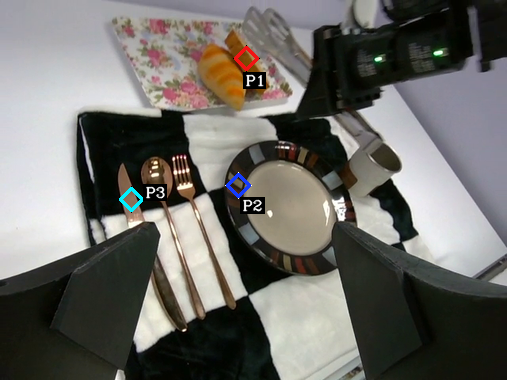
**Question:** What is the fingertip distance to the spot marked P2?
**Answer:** Distance from the fingertips to the spot marked P2: 30 centimetres.

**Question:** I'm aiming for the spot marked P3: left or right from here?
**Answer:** To bring the tool in line with the spot marked P3, nudge it left.

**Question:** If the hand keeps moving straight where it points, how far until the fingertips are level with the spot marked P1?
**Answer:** In the gripper's forward direction, the gap from the tips to the spot marked P1 measures 43 centimetres.

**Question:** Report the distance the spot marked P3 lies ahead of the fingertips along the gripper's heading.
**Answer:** Along where the gripper points, the separation between its tips and the spot marked P3 is 15 centimetres.

